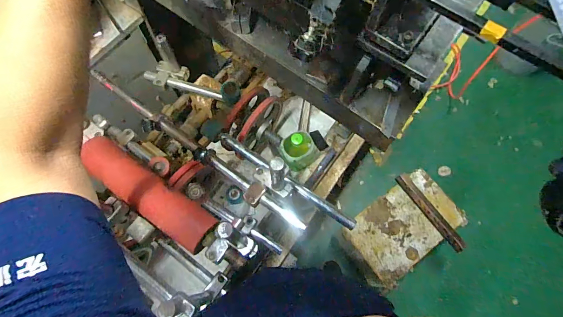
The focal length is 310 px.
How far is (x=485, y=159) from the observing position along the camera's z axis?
1.674 metres

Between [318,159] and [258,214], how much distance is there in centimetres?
26.2

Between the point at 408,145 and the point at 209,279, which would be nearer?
the point at 209,279

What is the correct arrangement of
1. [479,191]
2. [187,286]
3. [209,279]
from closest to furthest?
[209,279], [187,286], [479,191]

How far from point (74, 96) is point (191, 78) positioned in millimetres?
621

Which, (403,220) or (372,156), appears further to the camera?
(372,156)

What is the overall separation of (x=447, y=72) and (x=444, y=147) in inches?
18.62

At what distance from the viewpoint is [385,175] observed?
1707mm

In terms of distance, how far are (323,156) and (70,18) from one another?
80.5 cm

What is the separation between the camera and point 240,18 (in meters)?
0.545

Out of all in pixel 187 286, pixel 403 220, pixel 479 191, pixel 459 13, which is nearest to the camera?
pixel 459 13

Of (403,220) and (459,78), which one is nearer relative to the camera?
(403,220)

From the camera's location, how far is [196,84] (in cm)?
89.3

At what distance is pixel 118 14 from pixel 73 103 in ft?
1.995

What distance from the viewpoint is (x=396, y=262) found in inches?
51.13

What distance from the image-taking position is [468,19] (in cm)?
28.7

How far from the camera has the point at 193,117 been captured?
963mm

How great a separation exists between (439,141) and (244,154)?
143.2 cm

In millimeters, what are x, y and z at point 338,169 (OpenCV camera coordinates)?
(201, 38, 1085)

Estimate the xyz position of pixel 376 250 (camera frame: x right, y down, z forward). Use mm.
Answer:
(401, 389, 1313)

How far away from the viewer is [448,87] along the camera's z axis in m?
1.848

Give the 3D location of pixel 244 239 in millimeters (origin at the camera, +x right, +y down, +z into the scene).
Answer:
(-71, 156, 601)

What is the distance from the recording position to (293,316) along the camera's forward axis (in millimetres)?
879
